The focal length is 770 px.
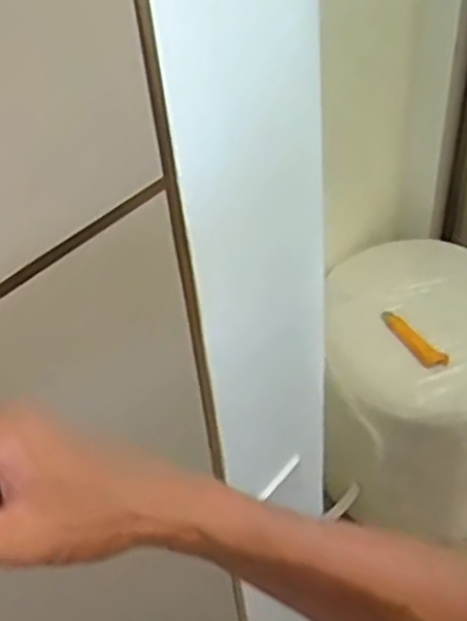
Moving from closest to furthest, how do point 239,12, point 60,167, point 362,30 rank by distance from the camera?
point 60,167
point 239,12
point 362,30

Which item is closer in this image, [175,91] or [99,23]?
[99,23]

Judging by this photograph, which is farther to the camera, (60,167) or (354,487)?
(354,487)

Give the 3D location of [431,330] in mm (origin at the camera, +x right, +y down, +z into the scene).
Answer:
(357, 35, 1387)

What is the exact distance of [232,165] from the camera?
0.830 meters

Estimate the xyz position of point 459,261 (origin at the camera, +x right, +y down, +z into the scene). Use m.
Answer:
(0.449, -0.098, 1.518)

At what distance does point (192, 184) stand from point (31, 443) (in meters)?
0.550

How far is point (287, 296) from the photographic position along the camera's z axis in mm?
909

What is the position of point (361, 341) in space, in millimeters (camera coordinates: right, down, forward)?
(227, 54, 1370)

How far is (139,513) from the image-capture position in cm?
35.9

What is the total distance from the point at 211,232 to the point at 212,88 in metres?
0.180

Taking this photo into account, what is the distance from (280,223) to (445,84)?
24.47 inches

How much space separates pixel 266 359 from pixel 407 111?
24.99 inches

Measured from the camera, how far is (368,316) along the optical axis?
1425 mm

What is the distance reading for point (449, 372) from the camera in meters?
1.318

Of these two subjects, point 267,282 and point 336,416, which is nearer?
point 267,282

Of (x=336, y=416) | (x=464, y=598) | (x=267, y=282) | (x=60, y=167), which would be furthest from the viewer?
(x=336, y=416)

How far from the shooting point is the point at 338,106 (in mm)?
1364

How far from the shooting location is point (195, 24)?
72.9 cm

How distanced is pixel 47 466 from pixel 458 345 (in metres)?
1.095

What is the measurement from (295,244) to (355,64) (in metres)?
0.569

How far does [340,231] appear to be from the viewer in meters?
1.558

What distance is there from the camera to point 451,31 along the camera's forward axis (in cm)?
120.4
